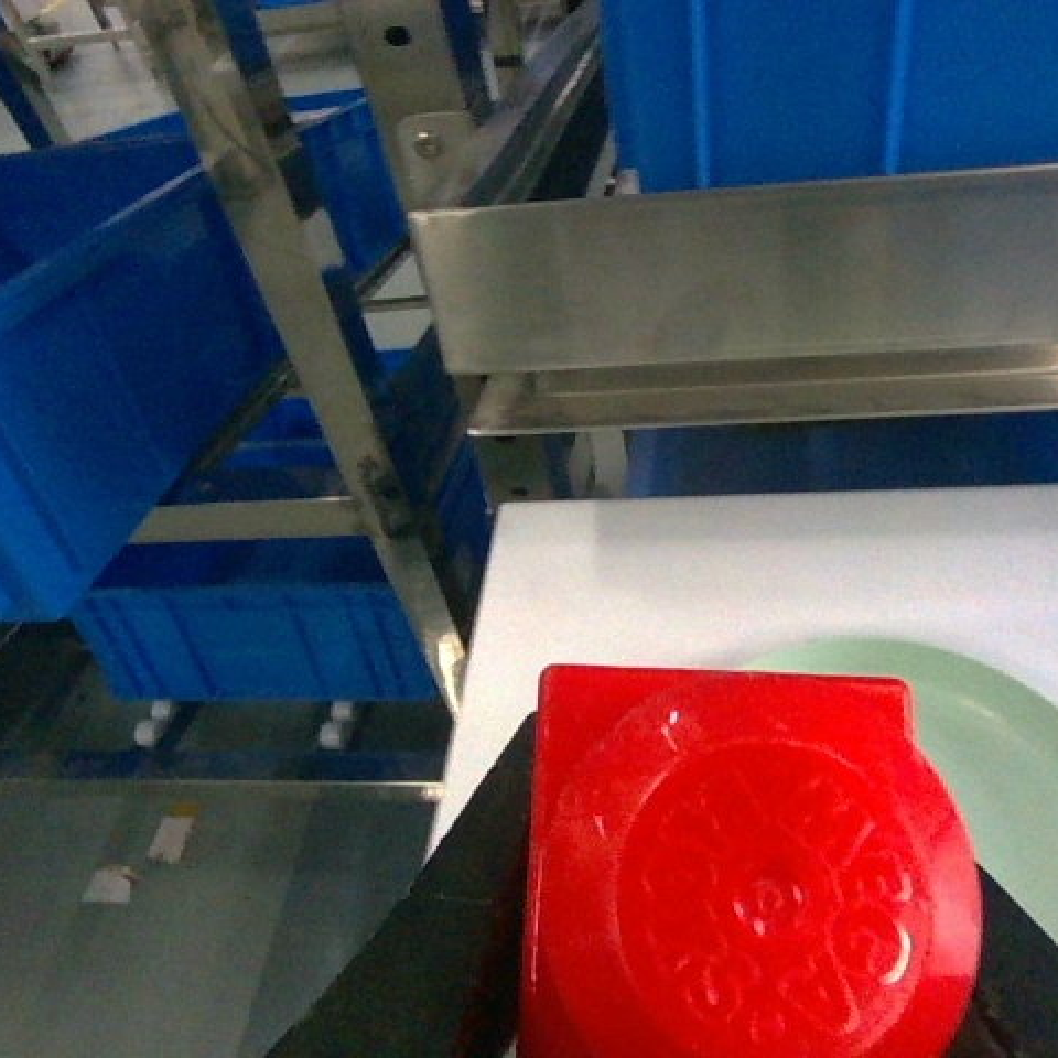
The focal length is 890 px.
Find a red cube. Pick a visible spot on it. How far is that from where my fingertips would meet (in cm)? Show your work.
Where the fingertips would meet: at (681, 747), depth ~ 10.1 cm
Red cube: at (741, 871), depth ~ 6.1 cm
Ahead = object depth - fingertip depth = 6.1 - 10.1 = -4.0 cm
Right of the fingertips ~ 0.1 cm
Down from the fingertips ~ 0.0 cm
Straight-line distance = sqrt(ahead**2 + right**2 + down**2) = sqrt((-4.0)**2 + 0.1**2 + 0.0**2) = 4.0 cm
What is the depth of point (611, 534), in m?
0.46
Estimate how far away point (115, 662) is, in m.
0.98
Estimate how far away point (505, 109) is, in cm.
45.8
